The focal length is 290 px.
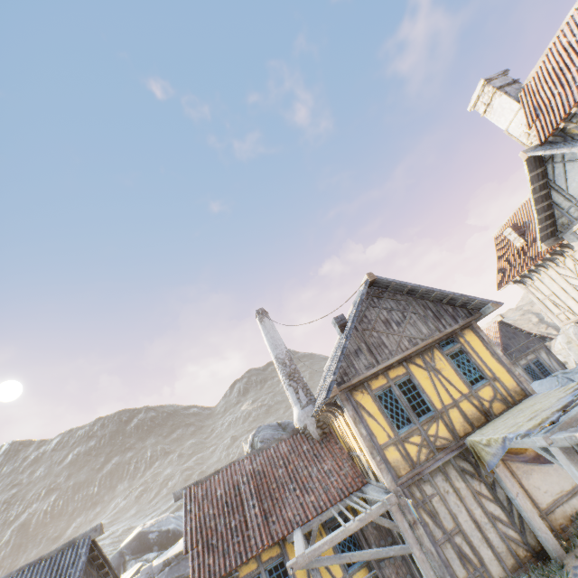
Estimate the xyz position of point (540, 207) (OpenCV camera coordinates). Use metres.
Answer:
(9.84, -3.20, 11.30)

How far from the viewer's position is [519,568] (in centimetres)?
741

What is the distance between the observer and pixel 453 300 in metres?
10.5

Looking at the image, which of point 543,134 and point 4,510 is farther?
point 4,510

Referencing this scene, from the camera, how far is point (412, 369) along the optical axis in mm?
9844

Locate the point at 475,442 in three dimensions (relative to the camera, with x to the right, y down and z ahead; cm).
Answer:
(526, 432, 816)

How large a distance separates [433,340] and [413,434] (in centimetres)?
319

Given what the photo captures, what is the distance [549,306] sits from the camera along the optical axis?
1438 cm

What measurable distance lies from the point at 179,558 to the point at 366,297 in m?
22.2

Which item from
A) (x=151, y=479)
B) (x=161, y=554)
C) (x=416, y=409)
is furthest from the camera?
(x=151, y=479)

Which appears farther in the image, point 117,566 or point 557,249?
point 117,566

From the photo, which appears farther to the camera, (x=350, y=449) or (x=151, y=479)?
(x=151, y=479)

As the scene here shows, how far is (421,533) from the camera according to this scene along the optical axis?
7.73 metres

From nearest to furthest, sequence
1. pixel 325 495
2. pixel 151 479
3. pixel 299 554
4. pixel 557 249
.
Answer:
1. pixel 299 554
2. pixel 325 495
3. pixel 557 249
4. pixel 151 479

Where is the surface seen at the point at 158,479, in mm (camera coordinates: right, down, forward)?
(-30452, 44361, 67438)

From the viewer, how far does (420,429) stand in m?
8.91

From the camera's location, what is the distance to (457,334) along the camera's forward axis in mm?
10484

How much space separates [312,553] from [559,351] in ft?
179

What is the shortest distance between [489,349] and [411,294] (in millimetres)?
3166

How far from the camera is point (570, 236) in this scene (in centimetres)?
1112

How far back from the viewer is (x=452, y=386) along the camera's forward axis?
31.4ft

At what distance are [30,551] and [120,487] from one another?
18162mm

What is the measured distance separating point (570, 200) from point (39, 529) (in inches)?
4157
